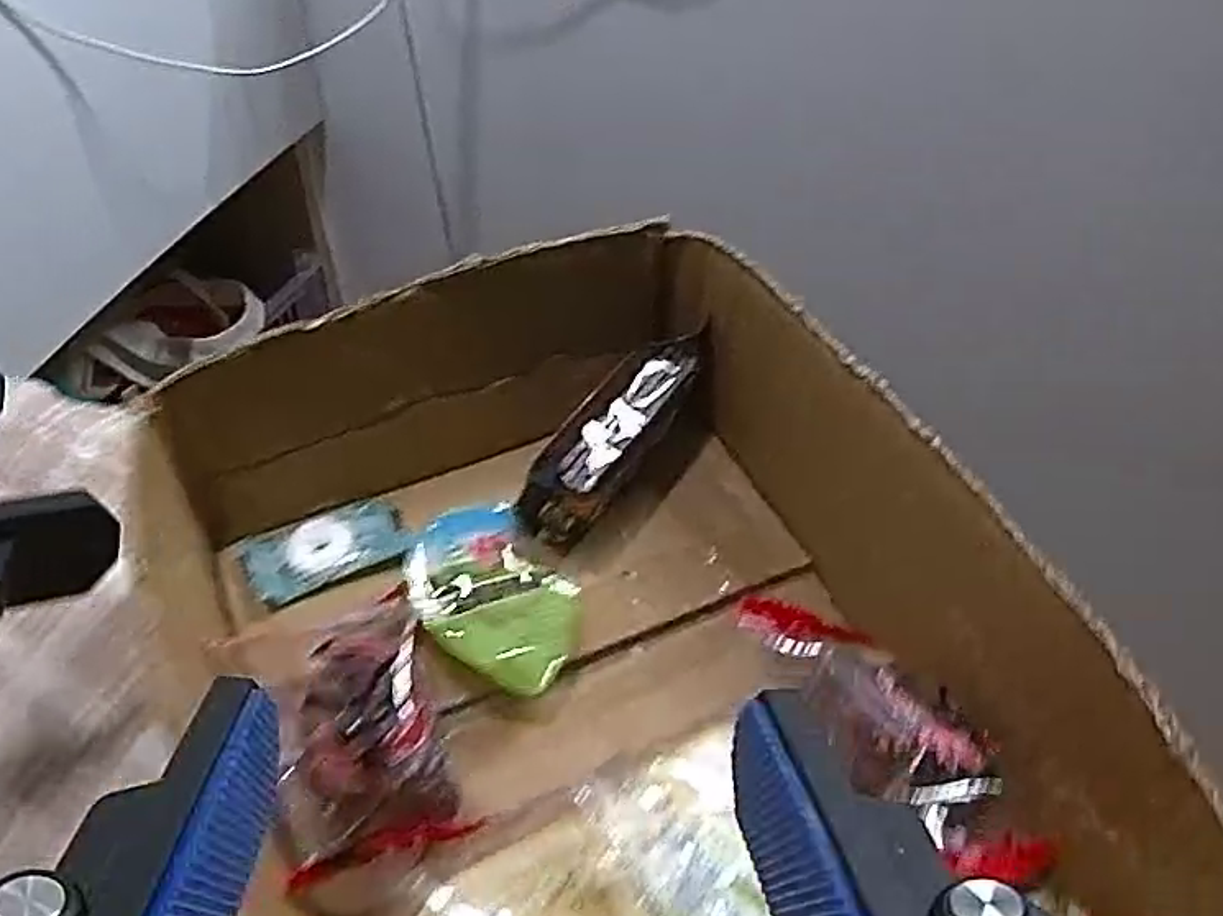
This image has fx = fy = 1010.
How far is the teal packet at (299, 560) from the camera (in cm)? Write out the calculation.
True span: about 4.7 cm
Opposite edges: (244, 580), (400, 524)
Apparent span = sqrt((400 - 244)^2 + (580 - 524)^2) = 166 px
Distance = focal length * true span / apparent span = 1010 * 4.7 / 166 = 28.6 cm
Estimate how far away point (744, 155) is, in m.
0.601
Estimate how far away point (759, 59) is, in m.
0.552
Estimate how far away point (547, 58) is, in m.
0.624
